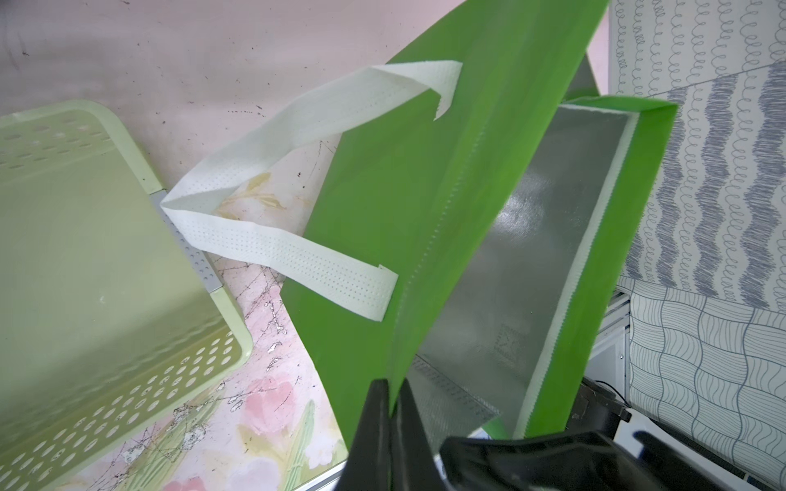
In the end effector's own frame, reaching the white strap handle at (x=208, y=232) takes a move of 9.2 centimeters to the left, 2.8 centimeters up and 6.5 centimeters forward.
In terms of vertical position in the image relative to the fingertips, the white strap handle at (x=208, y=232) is further up.
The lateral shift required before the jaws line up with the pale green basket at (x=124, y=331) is 25.7 centimeters to the left.
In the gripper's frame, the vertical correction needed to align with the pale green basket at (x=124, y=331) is 10.8 centimeters down.
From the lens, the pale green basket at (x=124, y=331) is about 26.7 centimeters away.
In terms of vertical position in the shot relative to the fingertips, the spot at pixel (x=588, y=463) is further down.
